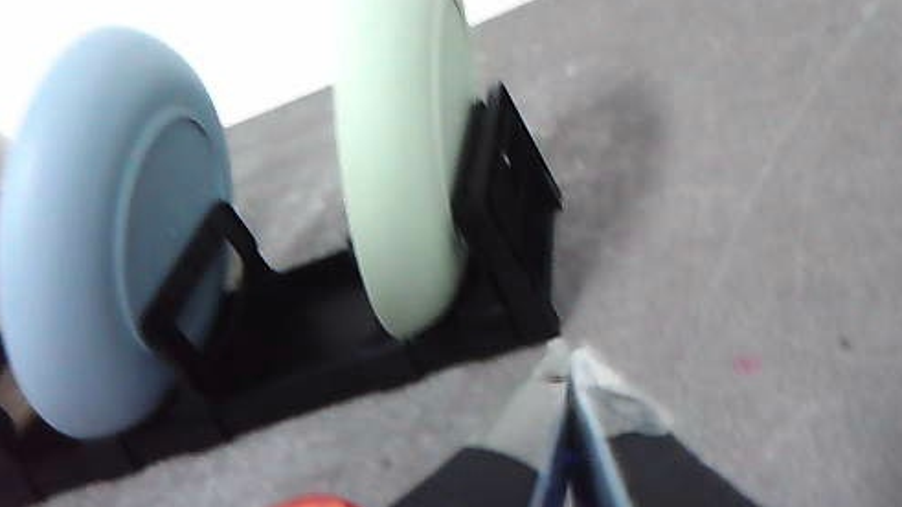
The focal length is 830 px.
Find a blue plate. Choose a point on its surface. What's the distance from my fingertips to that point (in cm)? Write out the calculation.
Where the fingertips would meet: at (570, 370), depth ≈ 13.4 cm
Blue plate: at (118, 166), depth ≈ 35.6 cm
Ahead = object depth - fingertip depth = 35.6 - 13.4 = 22.2 cm
Right of the fingertips ≈ -19.3 cm
Down from the fingertips ≈ -4.5 cm
Straight-line distance = √(ahead² + right² + down²) = √(22.2² + (-19.3)² + (-4.5)²) = 29.8 cm
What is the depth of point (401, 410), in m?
0.384
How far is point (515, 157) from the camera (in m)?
0.417
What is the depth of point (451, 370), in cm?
39.3
